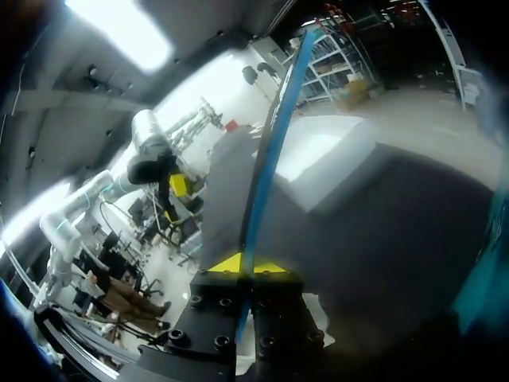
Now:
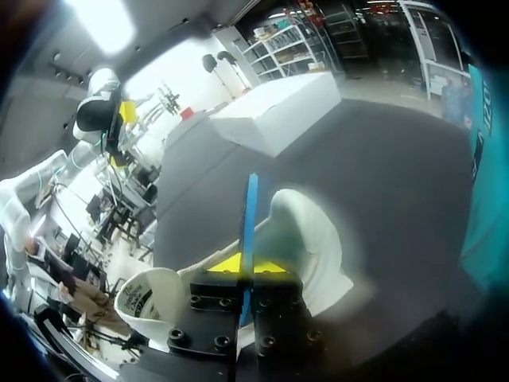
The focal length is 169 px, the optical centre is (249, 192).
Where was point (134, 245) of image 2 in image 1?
[175, 251]
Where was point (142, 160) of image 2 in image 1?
[187, 170]
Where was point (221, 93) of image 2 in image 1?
[264, 105]
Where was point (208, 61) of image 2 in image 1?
[249, 73]
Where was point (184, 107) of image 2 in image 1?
[229, 120]
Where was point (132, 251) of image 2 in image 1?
[172, 255]
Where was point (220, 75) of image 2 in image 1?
[262, 87]
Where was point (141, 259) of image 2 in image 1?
[180, 265]
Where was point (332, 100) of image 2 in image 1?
[366, 148]
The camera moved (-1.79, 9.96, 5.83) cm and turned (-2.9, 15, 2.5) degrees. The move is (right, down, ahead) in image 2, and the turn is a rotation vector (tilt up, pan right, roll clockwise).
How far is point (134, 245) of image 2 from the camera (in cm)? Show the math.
In image 1: (175, 251)
Lens distortion: too large to triangulate
Estimated depth ~ 231.6 cm
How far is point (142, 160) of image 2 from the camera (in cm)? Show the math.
In image 1: (187, 170)
Lens distortion: too large to triangulate
Estimated depth ~ 324.2 cm
